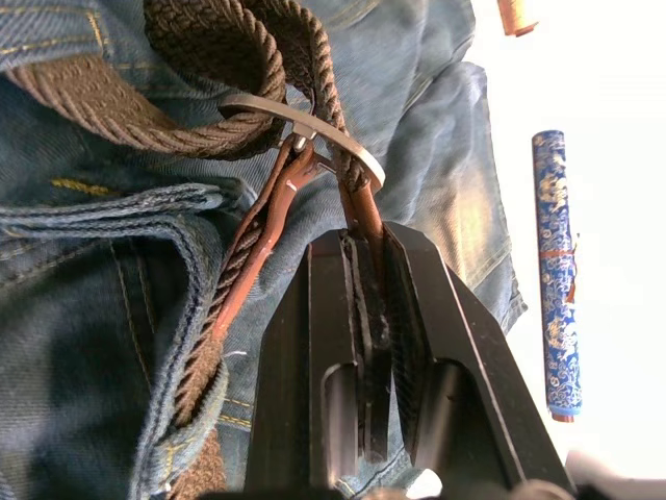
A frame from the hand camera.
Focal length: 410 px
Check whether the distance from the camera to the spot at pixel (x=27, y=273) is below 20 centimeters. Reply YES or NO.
YES.
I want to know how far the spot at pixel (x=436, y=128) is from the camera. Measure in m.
Around 0.30 meters.
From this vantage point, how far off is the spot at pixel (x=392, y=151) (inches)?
Around 10 inches.
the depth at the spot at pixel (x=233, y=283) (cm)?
Around 10 centimeters.
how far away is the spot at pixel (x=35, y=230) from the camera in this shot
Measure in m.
Around 0.11 meters.
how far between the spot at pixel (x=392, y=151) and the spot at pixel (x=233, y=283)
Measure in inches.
Around 8 inches.
